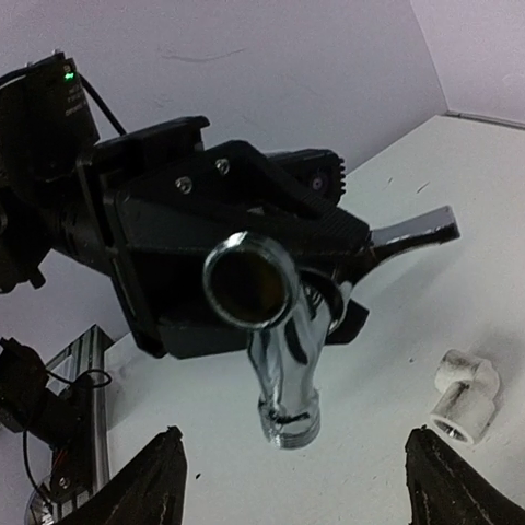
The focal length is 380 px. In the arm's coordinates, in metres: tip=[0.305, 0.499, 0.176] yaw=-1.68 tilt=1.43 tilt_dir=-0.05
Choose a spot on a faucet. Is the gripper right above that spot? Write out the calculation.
Faucet: at (286, 349)
Spot straight below the gripper: below the image
Offset right in the image: about 0.010 m
Offset up in the image: about 0.011 m
Image right, in the arm's axes = (cos(yaw), sin(yaw)) = (cos(-1.68), sin(-1.68)) = (-0.109, -0.994)
Image up, in the arm's axes = (-sin(yaw), cos(yaw)) = (0.994, -0.109)
Move = offset right * image right + offset up * image up = 0.010 * (-0.109, -0.994) + 0.011 * (0.994, -0.109) = (0.010, -0.011) m
New position = tip + move = (0.305, 0.499) + (0.010, -0.011) = (0.315, 0.488) m
Distance to move = sqrt(0.010^2 + (-0.011)^2) = 0.015 m
Lined up (within 0.02 m)? 0.015 < 0.02, so yes
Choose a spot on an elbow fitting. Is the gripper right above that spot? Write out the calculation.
Elbow fitting: at (464, 400)
Spot straight below the gripper: below the image
Offset right in the image: about 0.055 m
Offset up in the image: about 0.076 m
Image right, in the arm's axes = (cos(yaw), sin(yaw)) = (cos(-1.68), sin(-1.68)) = (-0.109, -0.994)
Image up, in the arm's axes = (-sin(yaw), cos(yaw)) = (0.994, -0.109)
Move = offset right * image right + offset up * image up = 0.055 * (-0.109, -0.994) + 0.076 * (0.994, -0.109) = (0.070, -0.063) m
New position = tip + move = (0.305, 0.499) + (0.070, -0.063) = (0.375, 0.436) m
Distance to move = sqrt(0.070^2 + (-0.063)^2) = 0.094 m
Lined up (within 0.02 m)? 0.094 >= 0.02, so no
